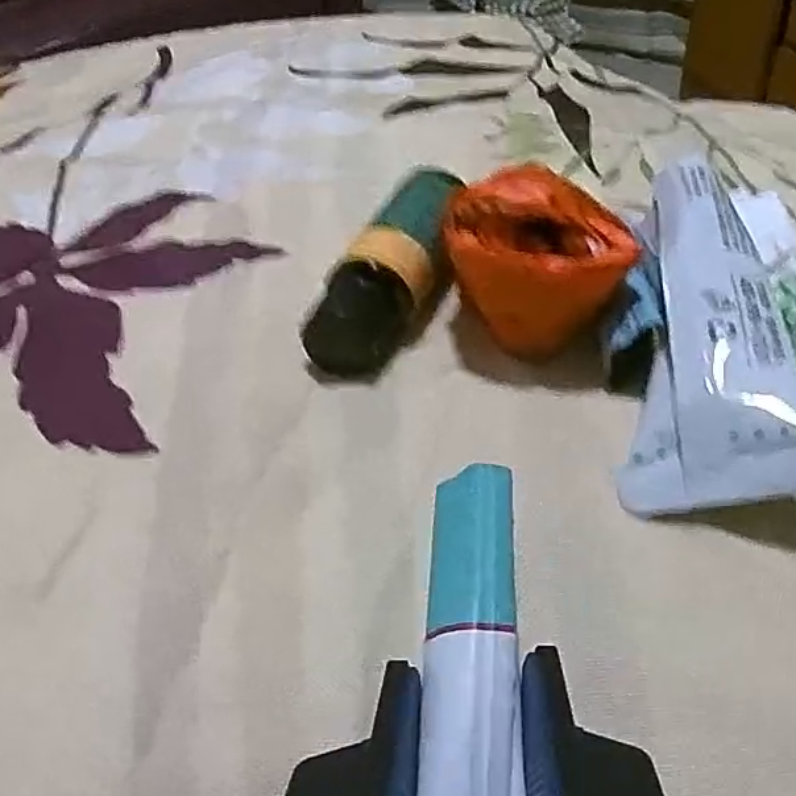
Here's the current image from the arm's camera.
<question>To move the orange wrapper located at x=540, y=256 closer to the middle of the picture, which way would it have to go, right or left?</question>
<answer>left</answer>
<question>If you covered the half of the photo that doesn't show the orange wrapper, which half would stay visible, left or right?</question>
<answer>right</answer>
